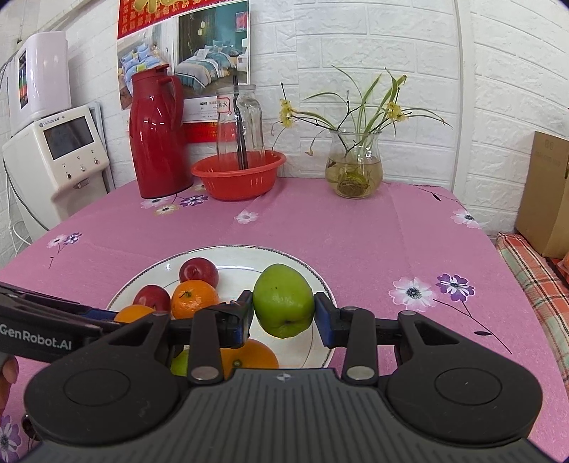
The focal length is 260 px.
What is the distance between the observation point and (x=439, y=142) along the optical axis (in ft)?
1.526

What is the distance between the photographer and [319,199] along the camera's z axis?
0.465m

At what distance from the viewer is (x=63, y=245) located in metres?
0.369

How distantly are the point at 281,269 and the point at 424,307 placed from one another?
165mm

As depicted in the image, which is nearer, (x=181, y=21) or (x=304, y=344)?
(x=304, y=344)

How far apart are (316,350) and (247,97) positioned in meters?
0.397

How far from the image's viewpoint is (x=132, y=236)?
384 mm

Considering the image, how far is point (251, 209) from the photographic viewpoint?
44.2 centimetres

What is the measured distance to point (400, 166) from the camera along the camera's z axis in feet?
1.687

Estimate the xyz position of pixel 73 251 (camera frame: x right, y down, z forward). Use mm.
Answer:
(-366, 35, 350)

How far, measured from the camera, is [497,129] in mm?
403

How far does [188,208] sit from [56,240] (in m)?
0.302

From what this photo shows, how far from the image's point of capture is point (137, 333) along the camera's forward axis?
0.075m

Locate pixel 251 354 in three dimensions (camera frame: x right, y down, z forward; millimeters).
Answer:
(-19, 70, 140)

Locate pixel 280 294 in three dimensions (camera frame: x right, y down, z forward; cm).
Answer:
(-0.2, 3.1, 12.7)

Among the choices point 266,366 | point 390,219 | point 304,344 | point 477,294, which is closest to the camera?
point 266,366

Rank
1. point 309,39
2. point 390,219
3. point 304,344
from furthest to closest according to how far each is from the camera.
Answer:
point 309,39
point 390,219
point 304,344

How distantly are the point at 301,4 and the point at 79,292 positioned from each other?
629 millimetres

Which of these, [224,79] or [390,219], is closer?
[390,219]

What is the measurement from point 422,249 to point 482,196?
0.350m

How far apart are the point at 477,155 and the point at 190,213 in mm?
600

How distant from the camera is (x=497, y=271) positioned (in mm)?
248

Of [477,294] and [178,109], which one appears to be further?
[178,109]
